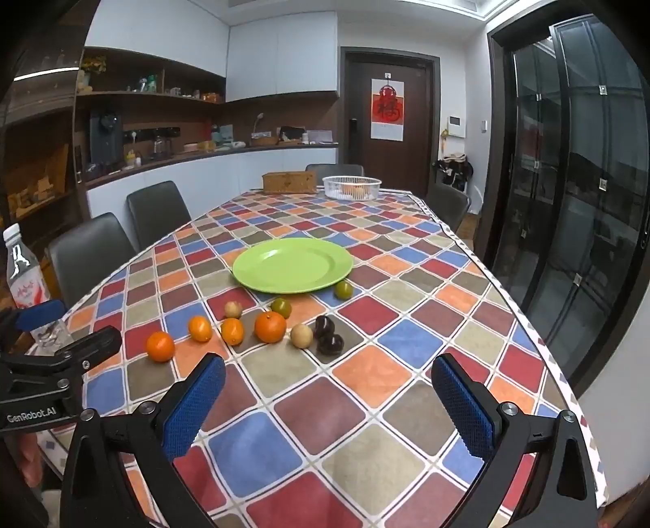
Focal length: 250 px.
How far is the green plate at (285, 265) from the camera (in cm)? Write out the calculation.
Real size ≈ 21.7 cm
Opposite edges: (232, 270), (352, 261)
Apparent size = √((352 − 232)² + (270 − 261)²) = 120 px
Depth = focal length × real size / apparent size = 250 × 21.7 / 120 = 45.2 cm
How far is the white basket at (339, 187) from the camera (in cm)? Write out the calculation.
Real size ≈ 23.3 cm
Opposite edges: (324, 186), (379, 189)
Apparent size = √((379 − 324)² + (189 − 186)²) = 55 px
Depth = focal length × real size / apparent size = 250 × 23.3 / 55 = 105.9 cm
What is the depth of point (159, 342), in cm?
24.4
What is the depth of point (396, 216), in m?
0.79
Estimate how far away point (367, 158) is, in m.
2.34
